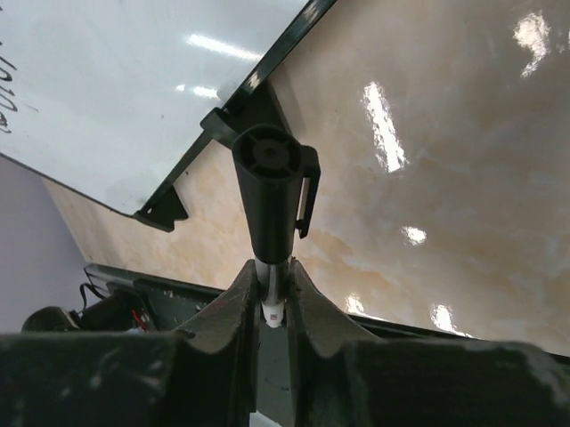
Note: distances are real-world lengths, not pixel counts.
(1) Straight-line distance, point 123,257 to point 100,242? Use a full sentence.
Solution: The vector from point 123,257 to point 100,242 has a length of 9.4 centimeters.
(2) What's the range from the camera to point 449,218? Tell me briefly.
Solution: Looking through the camera, point 449,218 is about 12.5 centimeters away.
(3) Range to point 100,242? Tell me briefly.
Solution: Along the camera's viewing axis, point 100,242 is 56.0 centimeters out.
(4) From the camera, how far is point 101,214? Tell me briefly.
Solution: The depth of point 101,214 is 48.1 centimeters.
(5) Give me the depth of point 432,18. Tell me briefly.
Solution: The range from the camera to point 432,18 is 10.2 centimeters.
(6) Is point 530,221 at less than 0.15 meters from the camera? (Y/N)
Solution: Y.
